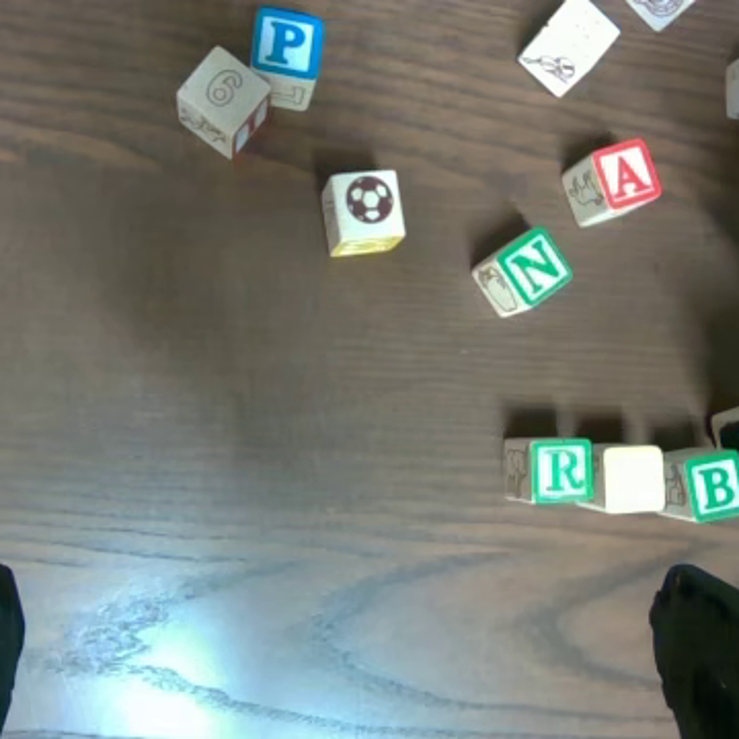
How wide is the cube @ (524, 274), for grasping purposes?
Looks like 3.9 cm.
